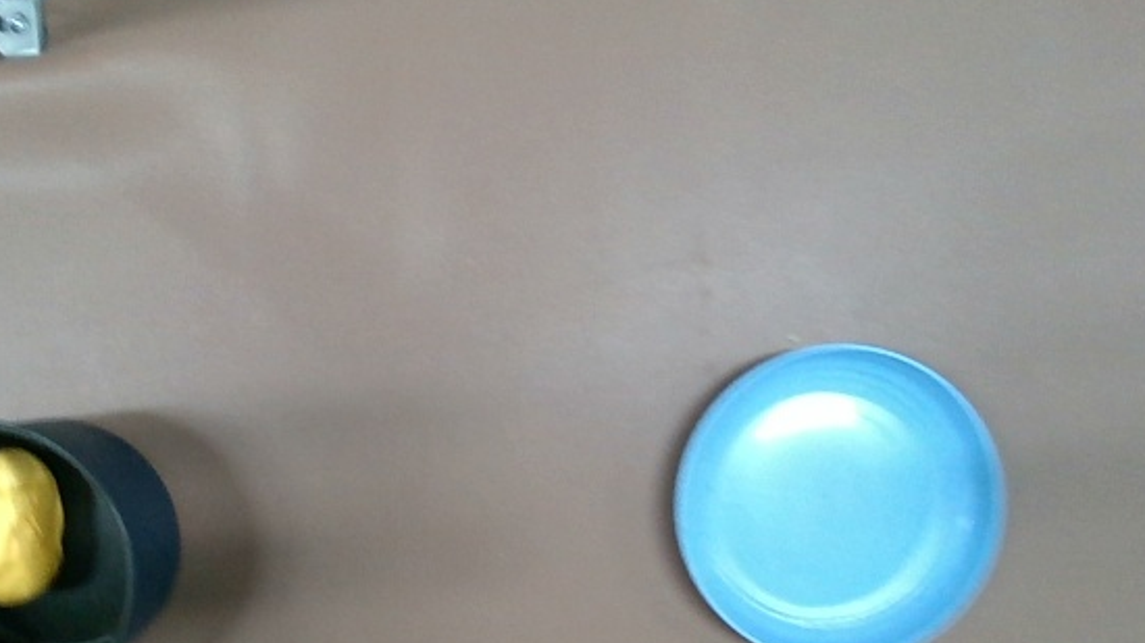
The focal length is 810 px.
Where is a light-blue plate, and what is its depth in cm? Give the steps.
Location: (844, 492)
Edges: (675, 505), (1004, 505)
Span in the image = 1004 − 675 = 329 px
Real span ≈ 20.0 cm
Distance = focal length × real span ÷ span in the image = 810 × 20.0 ÷ 329 = 49.2 cm
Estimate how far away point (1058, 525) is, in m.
0.510
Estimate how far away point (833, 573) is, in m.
0.507
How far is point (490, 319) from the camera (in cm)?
51.0
